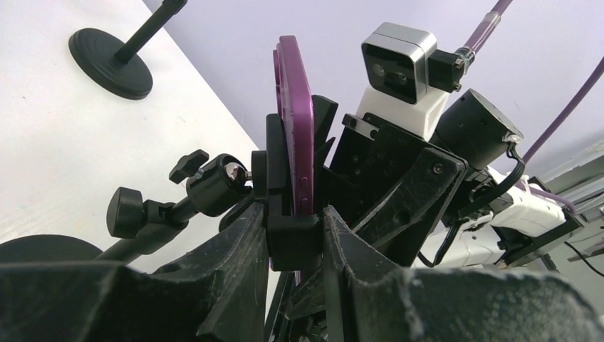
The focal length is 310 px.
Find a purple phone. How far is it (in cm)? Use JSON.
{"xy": [294, 97], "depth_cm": 10.4}
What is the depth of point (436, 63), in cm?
18.1
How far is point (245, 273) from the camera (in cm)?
8.3
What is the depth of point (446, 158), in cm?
17.0
